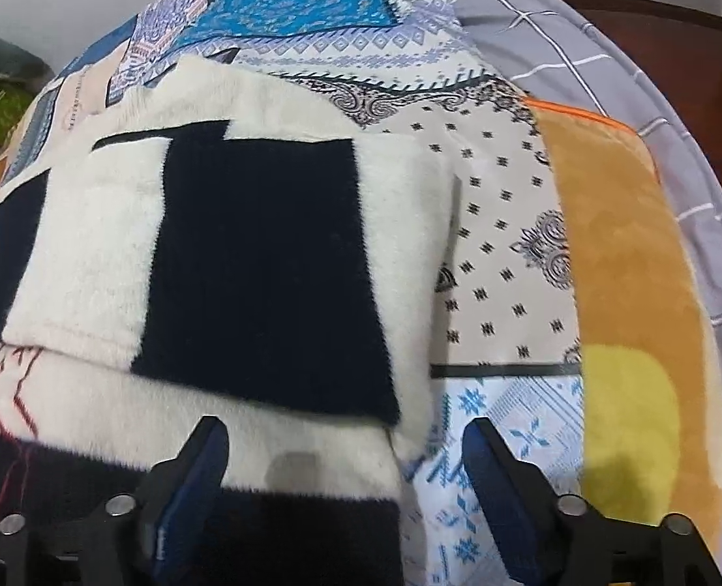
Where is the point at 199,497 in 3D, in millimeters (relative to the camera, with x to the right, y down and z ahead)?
(-38, 49, 82)

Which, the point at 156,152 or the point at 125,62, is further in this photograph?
the point at 125,62

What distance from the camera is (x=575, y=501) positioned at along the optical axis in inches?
2.75

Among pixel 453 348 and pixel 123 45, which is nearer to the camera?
pixel 453 348

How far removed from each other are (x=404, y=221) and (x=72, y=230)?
0.578 feet

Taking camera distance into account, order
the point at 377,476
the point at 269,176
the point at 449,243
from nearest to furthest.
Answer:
1. the point at 377,476
2. the point at 269,176
3. the point at 449,243

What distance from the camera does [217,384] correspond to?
0.14 metres

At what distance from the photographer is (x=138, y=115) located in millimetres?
225

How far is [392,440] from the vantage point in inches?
6.45

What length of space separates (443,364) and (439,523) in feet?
0.26

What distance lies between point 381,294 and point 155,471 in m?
0.12

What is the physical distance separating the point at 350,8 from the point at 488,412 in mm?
408

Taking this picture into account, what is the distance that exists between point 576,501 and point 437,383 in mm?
124

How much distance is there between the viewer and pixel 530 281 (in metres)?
0.20

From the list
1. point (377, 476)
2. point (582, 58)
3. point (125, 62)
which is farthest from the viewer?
point (125, 62)

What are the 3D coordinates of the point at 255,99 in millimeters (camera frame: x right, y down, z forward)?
(-65, -125, 229)

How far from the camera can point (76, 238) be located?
0.17 m

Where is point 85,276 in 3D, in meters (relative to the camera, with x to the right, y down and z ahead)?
(-0.129, -0.011, 0.157)

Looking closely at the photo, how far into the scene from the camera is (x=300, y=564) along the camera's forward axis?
113 mm

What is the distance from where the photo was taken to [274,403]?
15.0 centimetres

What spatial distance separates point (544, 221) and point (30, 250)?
303mm

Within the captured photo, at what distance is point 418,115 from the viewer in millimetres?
250

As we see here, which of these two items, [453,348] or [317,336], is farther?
[453,348]
